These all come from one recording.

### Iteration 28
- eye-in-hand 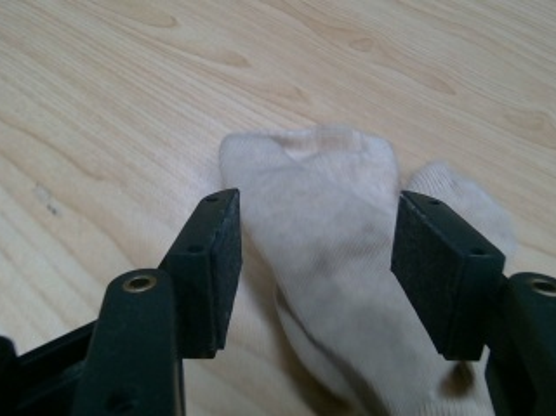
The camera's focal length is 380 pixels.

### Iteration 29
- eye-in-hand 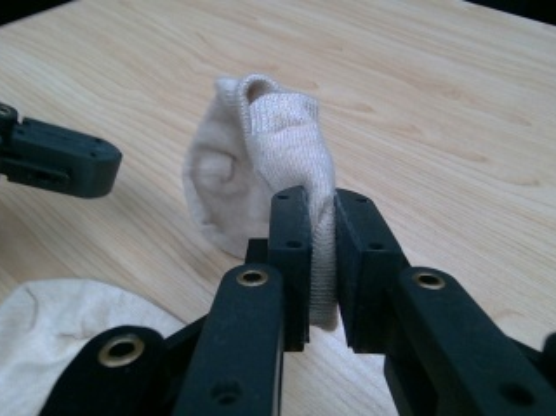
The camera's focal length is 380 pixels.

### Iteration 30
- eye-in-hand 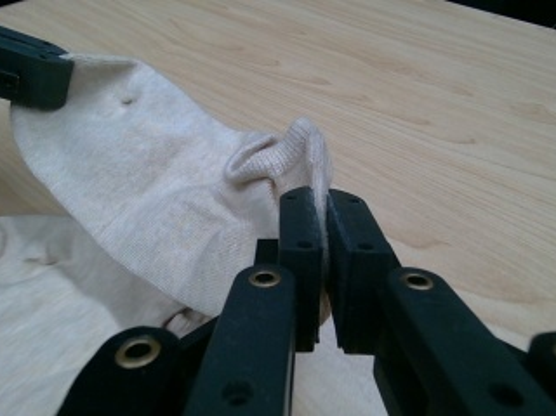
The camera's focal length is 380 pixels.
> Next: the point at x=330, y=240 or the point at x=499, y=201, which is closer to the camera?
the point at x=330, y=240
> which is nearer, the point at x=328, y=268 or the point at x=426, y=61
the point at x=328, y=268
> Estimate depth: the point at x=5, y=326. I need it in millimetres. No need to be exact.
158 millimetres
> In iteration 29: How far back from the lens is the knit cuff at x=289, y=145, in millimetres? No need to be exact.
117 millimetres
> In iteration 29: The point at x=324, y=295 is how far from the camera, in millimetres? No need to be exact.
94 millimetres
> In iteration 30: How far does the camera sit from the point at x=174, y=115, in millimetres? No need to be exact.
163 millimetres
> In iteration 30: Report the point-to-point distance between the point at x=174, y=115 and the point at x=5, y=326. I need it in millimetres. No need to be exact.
112 millimetres
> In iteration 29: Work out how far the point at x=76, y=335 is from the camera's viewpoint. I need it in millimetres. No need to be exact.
169 millimetres
